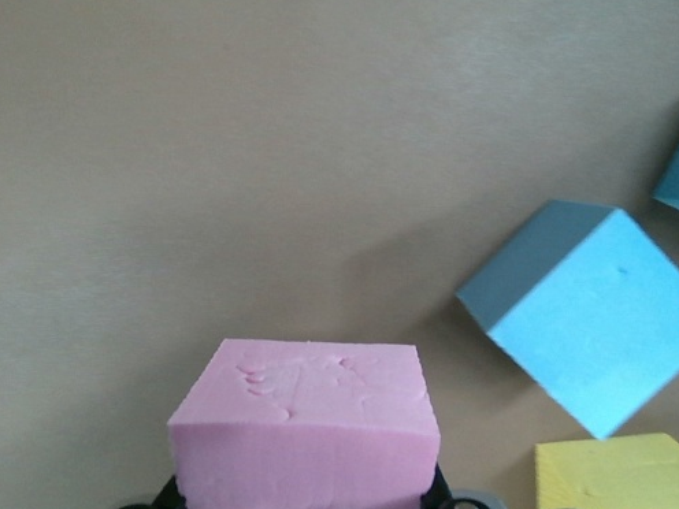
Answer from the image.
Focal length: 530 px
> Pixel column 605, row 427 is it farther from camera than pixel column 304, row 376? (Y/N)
Y
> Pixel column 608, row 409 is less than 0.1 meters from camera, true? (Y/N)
N
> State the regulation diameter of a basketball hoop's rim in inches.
18 inches
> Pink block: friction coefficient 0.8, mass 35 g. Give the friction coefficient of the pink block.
0.8
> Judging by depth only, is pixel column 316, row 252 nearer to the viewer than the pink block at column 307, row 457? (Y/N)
N
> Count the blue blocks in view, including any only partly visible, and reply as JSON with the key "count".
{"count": 2}
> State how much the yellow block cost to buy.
I can't tell the yellow block's price from a photo.
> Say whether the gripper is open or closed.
Closed around a block
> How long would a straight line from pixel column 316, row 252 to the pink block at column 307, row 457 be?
0.125 meters
